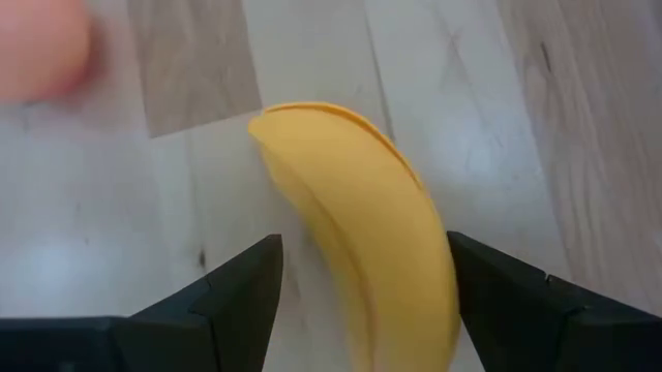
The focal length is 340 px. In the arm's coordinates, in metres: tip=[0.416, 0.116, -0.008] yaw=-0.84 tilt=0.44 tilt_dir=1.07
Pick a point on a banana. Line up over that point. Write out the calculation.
Banana: pixel (350, 184)
Where the gripper would land: (364, 244)
Offset right in the picture ≈ -0.002 m
Offset up in the picture ≈ 0.018 m
Picture right, in the arm's axes = (cos(yaw), sin(yaw)) = (cos(-0.84), sin(-0.84)) = (0.667, -0.745)
Picture up, in the arm's axes = (-sin(yaw), cos(yaw)) = (0.745, 0.667)
Move = offset right × picture right + offset up × picture up = -0.002 × (0.667, -0.745) + 0.018 × (0.745, 0.667) = (0.012, 0.013) m
New position = tip + move = (0.416, 0.116) + (0.012, 0.013) = (0.428, 0.129) m
Distance to move = √(0.012² + 0.013²) = 0.018 m
Lined up before moving (within 0.02 m)? 0.018 < 0.02, so yes
